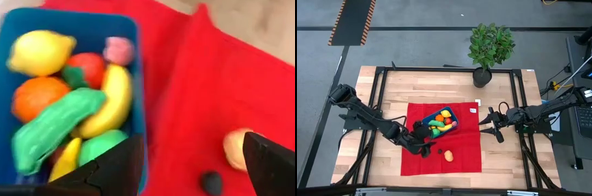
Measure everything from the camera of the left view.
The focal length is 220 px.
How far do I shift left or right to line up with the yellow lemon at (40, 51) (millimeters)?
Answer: 130 mm to the left
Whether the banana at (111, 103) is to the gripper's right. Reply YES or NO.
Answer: NO
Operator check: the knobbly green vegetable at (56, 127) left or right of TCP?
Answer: left
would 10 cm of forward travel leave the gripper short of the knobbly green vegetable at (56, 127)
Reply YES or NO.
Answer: NO
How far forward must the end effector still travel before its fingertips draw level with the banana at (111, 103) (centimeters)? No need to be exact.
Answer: approximately 11 cm
